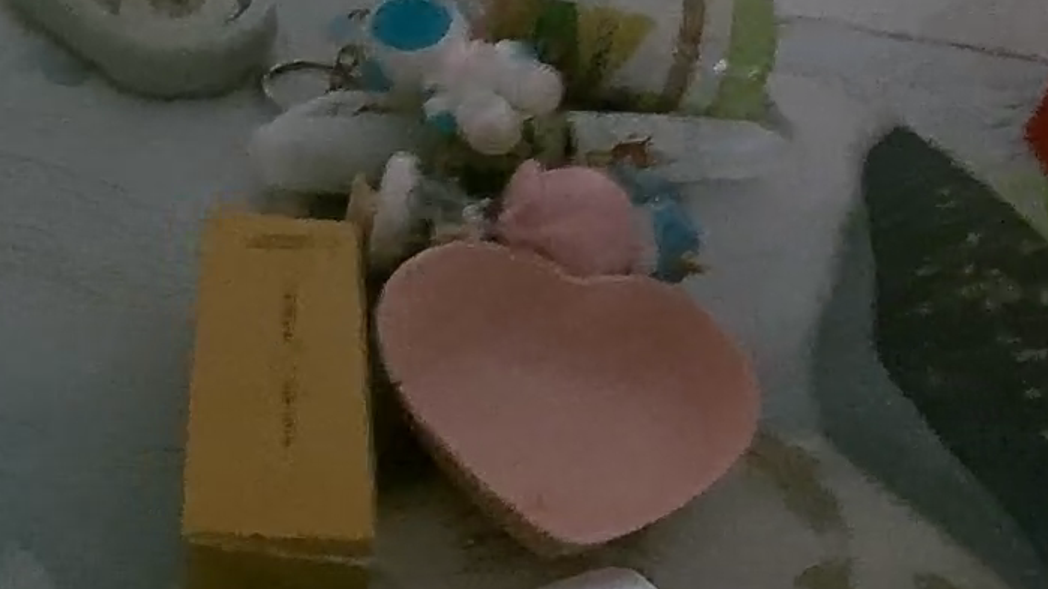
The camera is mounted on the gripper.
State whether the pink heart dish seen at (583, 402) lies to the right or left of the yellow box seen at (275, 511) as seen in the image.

right

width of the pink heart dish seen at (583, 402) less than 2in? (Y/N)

N

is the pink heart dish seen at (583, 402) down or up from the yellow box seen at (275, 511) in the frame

up

